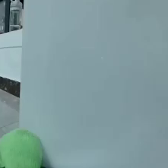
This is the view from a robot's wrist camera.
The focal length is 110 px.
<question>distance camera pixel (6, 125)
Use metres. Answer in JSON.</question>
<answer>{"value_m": 0.321}</answer>
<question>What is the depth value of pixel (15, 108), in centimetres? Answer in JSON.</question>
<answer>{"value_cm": 46.1}</answer>
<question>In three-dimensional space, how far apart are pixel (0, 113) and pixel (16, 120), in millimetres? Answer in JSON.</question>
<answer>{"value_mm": 91}</answer>
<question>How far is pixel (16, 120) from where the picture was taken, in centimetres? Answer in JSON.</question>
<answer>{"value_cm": 37.0}</answer>
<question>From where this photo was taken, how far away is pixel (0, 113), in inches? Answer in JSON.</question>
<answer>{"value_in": 14.8}</answer>
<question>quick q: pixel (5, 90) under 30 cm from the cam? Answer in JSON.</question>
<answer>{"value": false}</answer>
